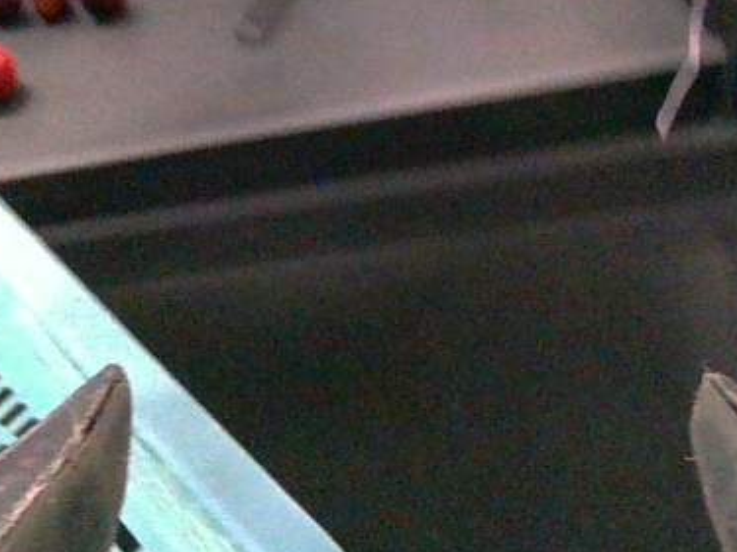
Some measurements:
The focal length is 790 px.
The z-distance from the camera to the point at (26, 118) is 0.99 m.
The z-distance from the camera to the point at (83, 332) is 0.23 m.
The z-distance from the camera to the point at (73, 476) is 0.08 m.
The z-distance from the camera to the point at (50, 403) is 0.36 m.
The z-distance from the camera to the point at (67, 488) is 0.08 m.
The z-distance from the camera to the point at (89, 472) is 0.08 m.
